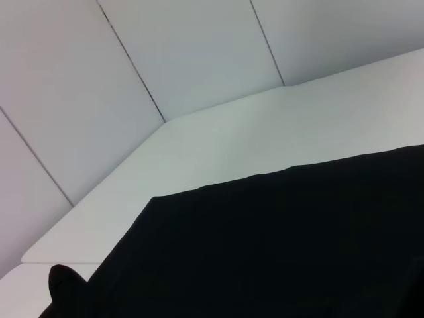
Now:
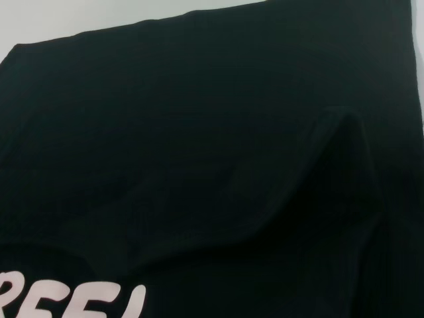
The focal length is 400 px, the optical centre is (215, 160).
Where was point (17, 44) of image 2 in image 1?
[153, 197]
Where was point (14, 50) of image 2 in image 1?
[151, 201]
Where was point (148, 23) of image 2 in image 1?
[257, 177]
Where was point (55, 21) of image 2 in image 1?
[181, 176]
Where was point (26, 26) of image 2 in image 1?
[159, 180]
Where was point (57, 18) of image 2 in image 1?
[182, 174]
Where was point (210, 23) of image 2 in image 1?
[308, 174]
